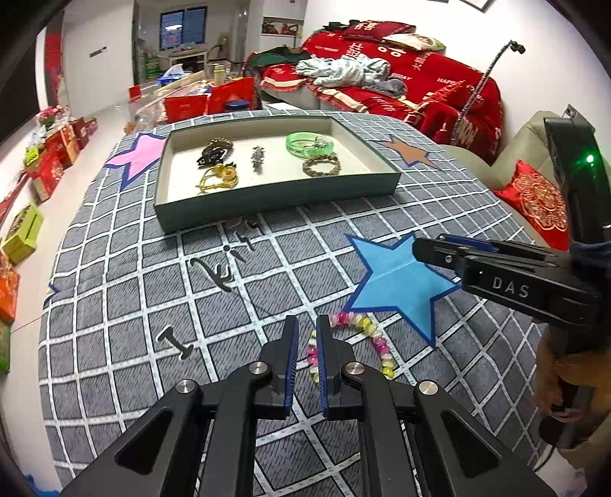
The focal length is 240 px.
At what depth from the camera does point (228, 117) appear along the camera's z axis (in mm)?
415

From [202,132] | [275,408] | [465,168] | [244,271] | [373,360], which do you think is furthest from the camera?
[465,168]

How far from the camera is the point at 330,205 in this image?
0.261m

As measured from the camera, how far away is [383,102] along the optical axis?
107.6 centimetres

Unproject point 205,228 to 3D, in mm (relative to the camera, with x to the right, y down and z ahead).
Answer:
(-101, -32, 215)

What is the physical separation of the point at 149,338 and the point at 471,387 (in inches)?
10.46

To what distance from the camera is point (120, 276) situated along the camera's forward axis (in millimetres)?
166

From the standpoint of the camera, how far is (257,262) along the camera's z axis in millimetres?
199

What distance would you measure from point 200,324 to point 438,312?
20.4 cm

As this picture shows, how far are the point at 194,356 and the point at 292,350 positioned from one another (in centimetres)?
9.3

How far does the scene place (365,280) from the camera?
0.204 m

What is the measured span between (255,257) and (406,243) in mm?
158

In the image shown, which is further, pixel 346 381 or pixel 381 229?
pixel 381 229

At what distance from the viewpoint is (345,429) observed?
0.413ft

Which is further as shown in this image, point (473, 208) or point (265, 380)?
point (473, 208)

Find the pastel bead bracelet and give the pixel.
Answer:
(376, 342)

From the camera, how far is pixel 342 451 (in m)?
0.115

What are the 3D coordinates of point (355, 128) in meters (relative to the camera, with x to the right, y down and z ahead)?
(0.104, -0.293, 0.452)
